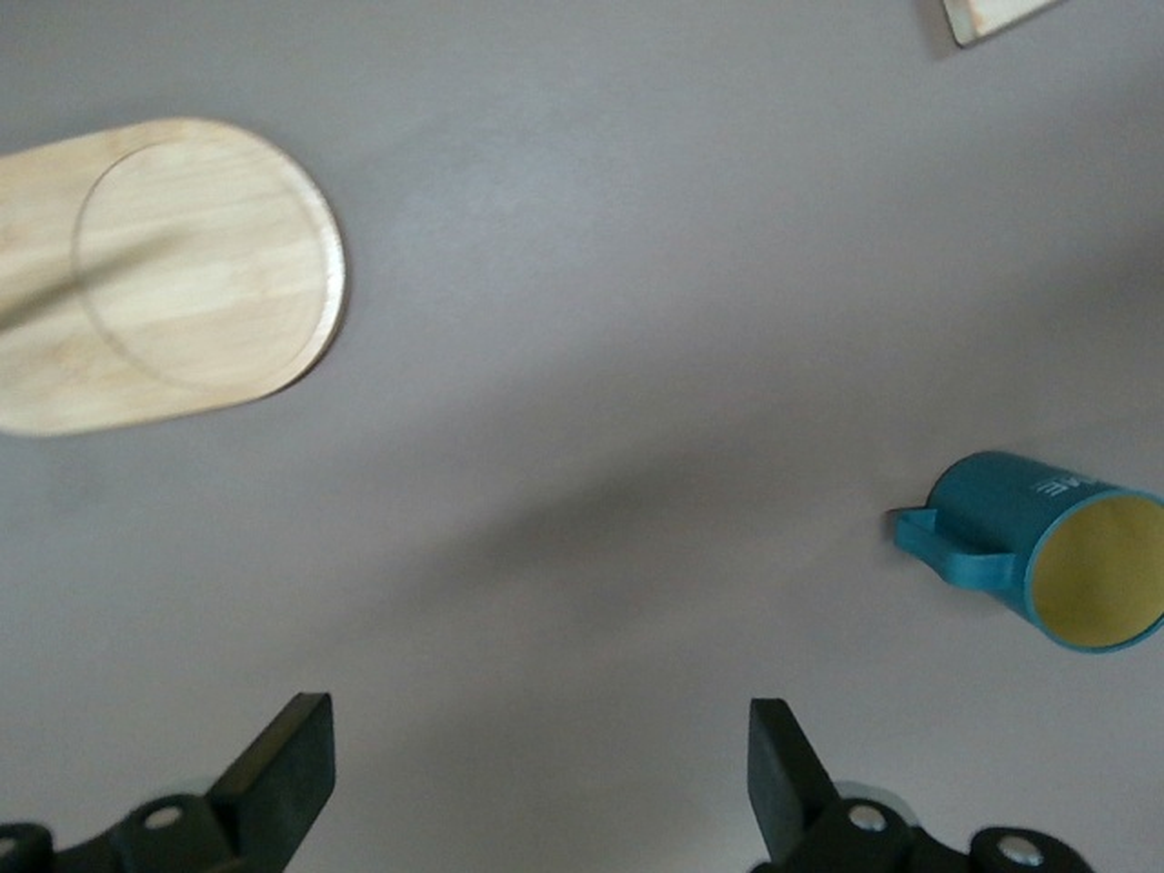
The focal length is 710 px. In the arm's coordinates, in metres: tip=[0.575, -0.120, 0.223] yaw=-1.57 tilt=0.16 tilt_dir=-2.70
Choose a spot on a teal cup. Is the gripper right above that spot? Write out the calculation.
Teal cup: at (1057, 559)
Where the gripper would land: (539, 461)
Gap right in the picture ≈ 0.289 m
Gap up in the picture ≈ -0.062 m
Picture right, in the arm's axes = (cos(yaw), sin(yaw)) = (cos(-1.57), sin(-1.57)) = (0.001, -1.000)
Picture up, in the arm's axes = (-sin(yaw), cos(yaw)) = (1.000, 0.001)
Move = gap right * picture right + gap up * picture up = 0.289 * (0.001, -1.000) + (-0.062) * (1.000, 0.001) = (-0.062, -0.289) m
New position = tip + move = (0.575, -0.120) + (-0.062, -0.289) = (0.513, -0.409) m
Length of the move = sqrt((-0.062)^2 + (-0.289)^2) = 0.296 m
Lined up (within 0.02 m)? 0.296 >= 0.02, so no
